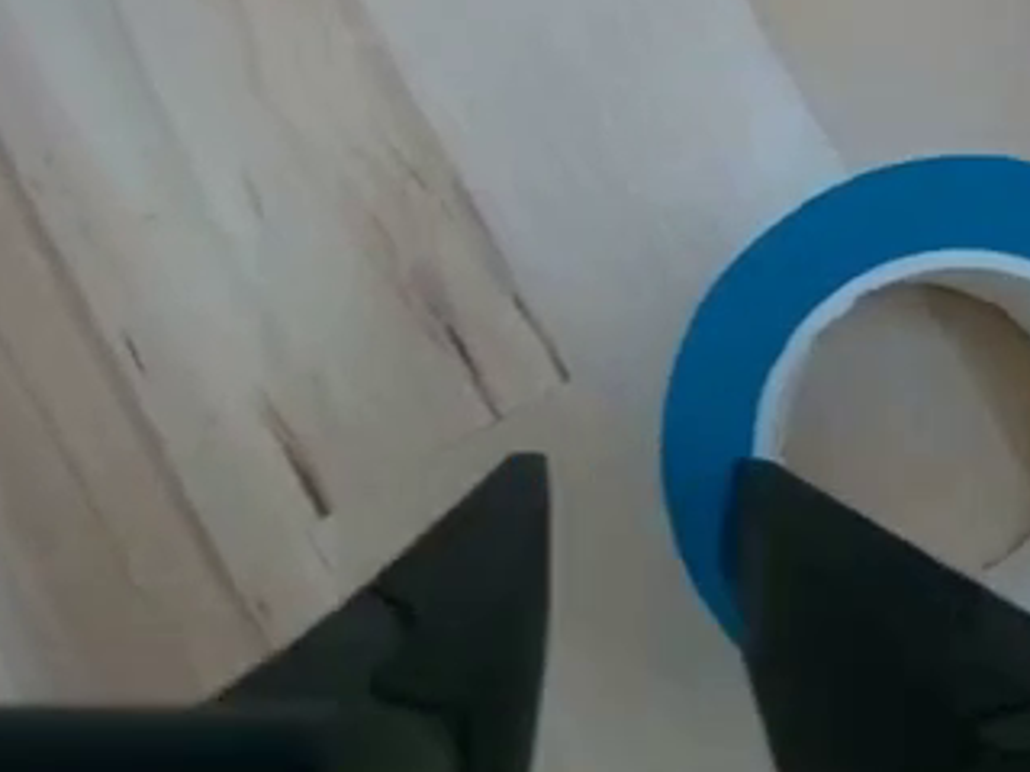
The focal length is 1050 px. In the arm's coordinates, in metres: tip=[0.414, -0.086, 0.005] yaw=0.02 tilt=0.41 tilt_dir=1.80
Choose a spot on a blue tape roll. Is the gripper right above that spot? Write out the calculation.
Blue tape roll: at (999, 229)
Going straight down, the gripper lands at: (646, 480)
Offset right in the picture ≈ 0.037 m
Offset up in the picture ≈ 0.028 m
Picture right, in the arm's axes = (cos(yaw), sin(yaw)) = (cos(0.02), sin(0.02)) = (1.000, 0.020)
Picture up, in the arm's axes = (-sin(yaw), cos(yaw)) = (-0.020, 1.000)
Move = offset right × picture right + offset up × picture up = 0.037 × (1.000, 0.020) + 0.028 × (-0.020, 1.000) = (0.036, 0.029) m
New position = tip + move = (0.414, -0.086) + (0.036, 0.029) = (0.450, -0.057) m
Distance to move = √(0.036² + 0.029²) = 0.046 m
Lined up (within 0.02 m)? 0.046 ≥ 0.02, so no
